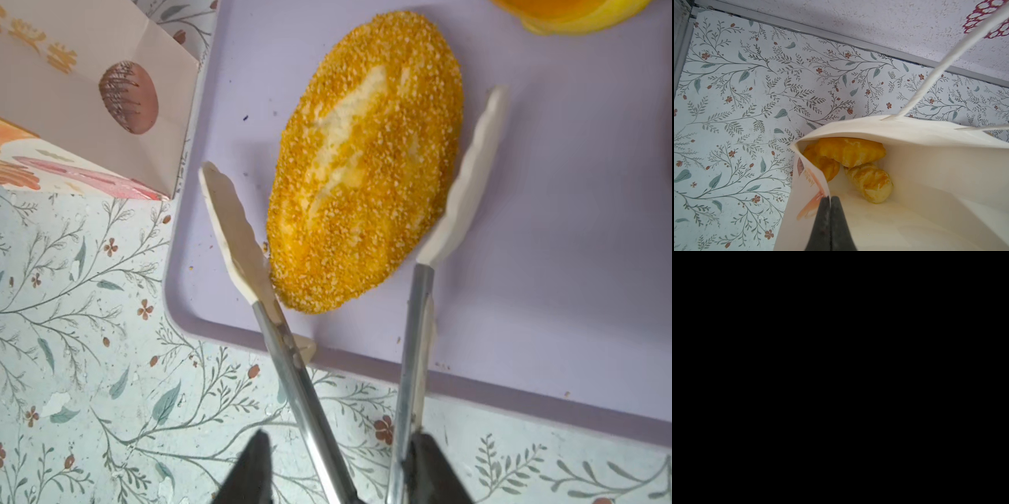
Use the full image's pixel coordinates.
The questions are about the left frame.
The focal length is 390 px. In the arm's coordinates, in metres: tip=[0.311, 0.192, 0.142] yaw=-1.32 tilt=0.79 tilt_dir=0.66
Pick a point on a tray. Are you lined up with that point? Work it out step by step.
Tray: pixel (602, 199)
Where the gripper would land if it went straight down: (422, 393)
Error right in the image: about 0.094 m
Error up in the image: about 0.088 m
Image right, in the arm's axes = (cos(yaw), sin(yaw)) = (cos(-1.32), sin(-1.32)) = (0.248, -0.969)
Image up, in the arm's axes = (-sin(yaw), cos(yaw)) = (0.969, 0.248)
Move = error right * image right + error up * image up = 0.094 * (0.248, -0.969) + 0.088 * (0.969, 0.248) = (0.109, -0.069) m
Goal = tip + move = (0.311, 0.192) + (0.109, -0.069) = (0.420, 0.123) m
Length of the move = sqrt(0.109^2 + (-0.069)^2) = 0.129 m
Lined up (within 0.02 m)? 0.129 >= 0.02, so no
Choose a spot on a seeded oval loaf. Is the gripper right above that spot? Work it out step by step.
Seeded oval loaf: pixel (368, 161)
Where the gripper would land if it went straight down: (422, 393)
Error right in the image: about -0.010 m
Error up in the image: about 0.101 m
Image right, in the arm's axes = (cos(yaw), sin(yaw)) = (cos(-1.32), sin(-1.32)) = (0.248, -0.969)
Image up, in the arm's axes = (-sin(yaw), cos(yaw)) = (0.969, 0.248)
Move = error right * image right + error up * image up = -0.010 * (0.248, -0.969) + 0.101 * (0.969, 0.248) = (0.095, 0.035) m
Goal = tip + move = (0.311, 0.192) + (0.095, 0.035) = (0.406, 0.227) m
Length of the move = sqrt(0.095^2 + 0.035^2) = 0.101 m
Lined up (within 0.02 m)? 0.101 >= 0.02, so no
